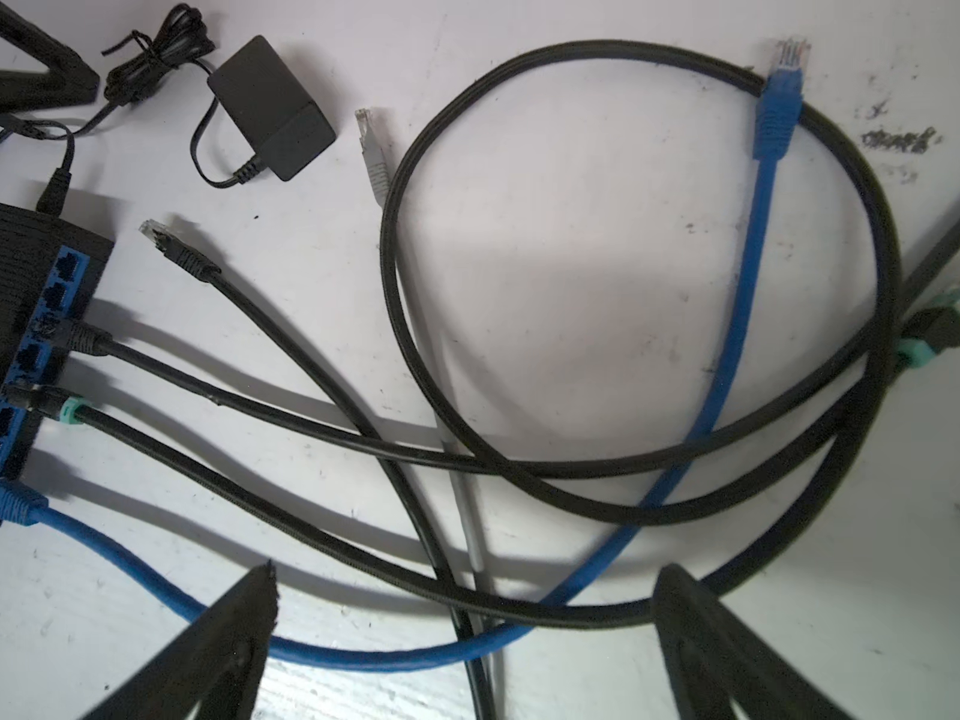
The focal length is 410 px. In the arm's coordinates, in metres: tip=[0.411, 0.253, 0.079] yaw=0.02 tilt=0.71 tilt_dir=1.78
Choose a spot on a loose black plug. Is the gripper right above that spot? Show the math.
Loose black plug: at (158, 236)
Spot straight below the gripper: (489, 533)
Gap right in the image ≈ -0.157 m
Gap up in the image ≈ 0.125 m
Image right, in the arm's axes = (cos(yaw), sin(yaw)) = (cos(0.02), sin(0.02)) = (1.000, 0.020)
Image up, in the arm's axes = (-sin(yaw), cos(yaw)) = (-0.020, 1.000)
Move = gap right × image right + gap up × image up = -0.157 × (1.000, 0.020) + 0.125 × (-0.020, 1.000) = (-0.160, 0.122) m
Goal = tip + move = (0.411, 0.253) + (-0.160, 0.122) = (0.251, 0.375) m
Length of the move = √((-0.160)² + 0.122²) = 0.201 m
Lined up (within 0.02 m)? 0.201 ≥ 0.02, so no
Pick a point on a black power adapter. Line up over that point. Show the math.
Black power adapter: at (273, 105)
Spot straight below the gripper: (489, 533)
Gap right in the image ≈ -0.092 m
Gap up in the image ≈ 0.172 m
Image right, in the arm's axes = (cos(yaw), sin(yaw)) = (cos(0.02), sin(0.02)) = (1.000, 0.020)
Image up, in the arm's axes = (-sin(yaw), cos(yaw)) = (-0.020, 1.000)
Move = gap right × image right + gap up × image up = -0.092 × (1.000, 0.020) + 0.172 × (-0.020, 1.000) = (-0.095, 0.170) m
Goal = tip + move = (0.411, 0.253) + (-0.095, 0.170) = (0.316, 0.423) m
Length of the move = √((-0.095)² + 0.170²) = 0.195 m
Lined up to begin with (within 0.02 m)? 0.195 ≥ 0.02, so no
